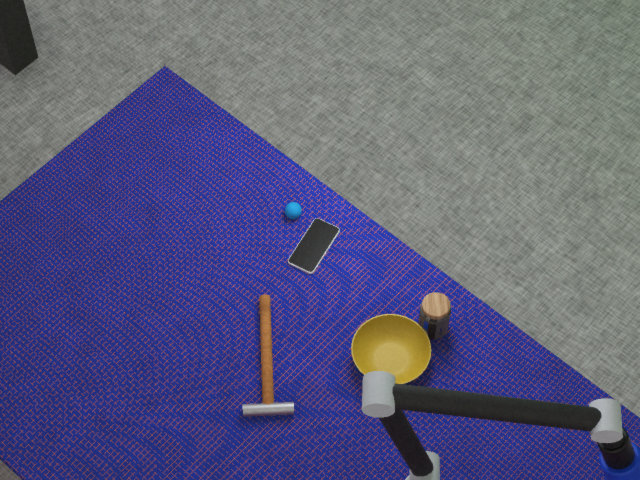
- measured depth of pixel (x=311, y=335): 10.3 feet
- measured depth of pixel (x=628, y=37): 15.3 feet
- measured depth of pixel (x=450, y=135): 14.6 feet
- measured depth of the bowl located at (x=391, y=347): 10.2 feet
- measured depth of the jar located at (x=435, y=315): 9.9 feet
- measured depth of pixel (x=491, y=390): 10.0 feet
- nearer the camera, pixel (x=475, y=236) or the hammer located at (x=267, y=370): The hammer located at (x=267, y=370)
